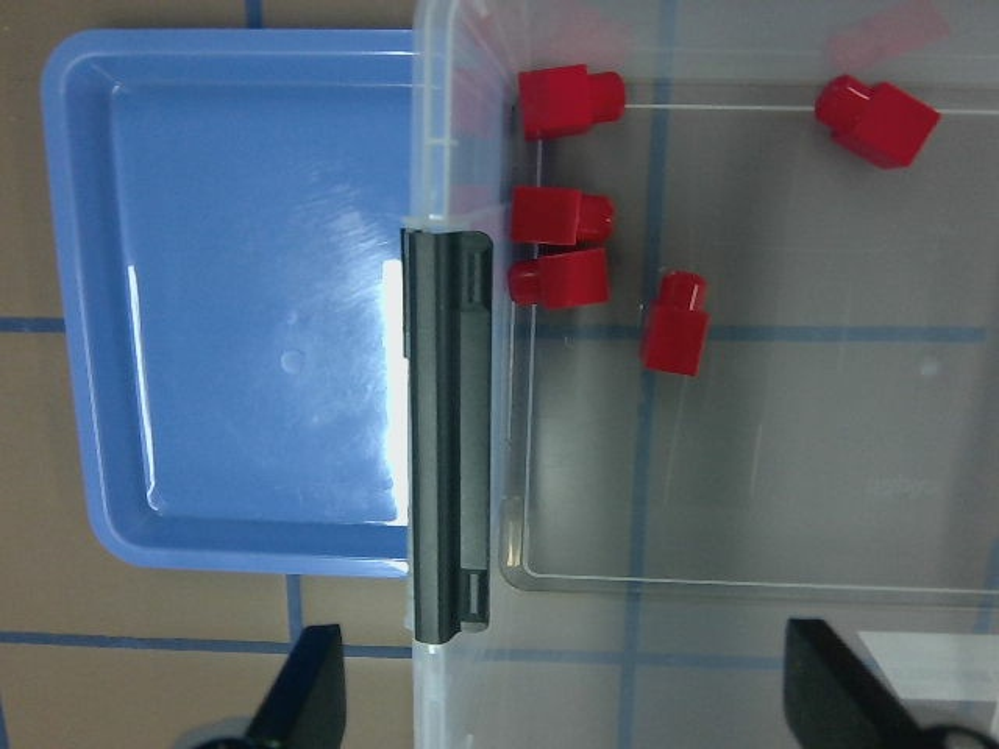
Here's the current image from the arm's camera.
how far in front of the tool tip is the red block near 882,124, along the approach 245 millimetres.
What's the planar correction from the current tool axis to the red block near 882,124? It's 187 millimetres to the right and 166 millimetres up.
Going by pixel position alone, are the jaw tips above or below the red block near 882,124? In the image, the jaw tips are below the red block near 882,124.
